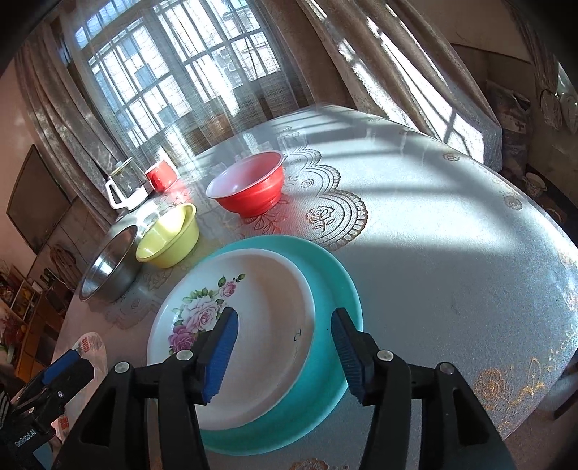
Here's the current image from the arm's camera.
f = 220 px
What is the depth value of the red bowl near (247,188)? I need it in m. About 0.243m
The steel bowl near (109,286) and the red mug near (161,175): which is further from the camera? The red mug
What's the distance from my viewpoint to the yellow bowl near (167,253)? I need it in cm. About 26.1cm
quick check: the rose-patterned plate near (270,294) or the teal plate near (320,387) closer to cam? The teal plate
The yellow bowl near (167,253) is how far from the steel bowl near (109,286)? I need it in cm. About 12.8cm
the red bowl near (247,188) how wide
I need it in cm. About 9.2cm
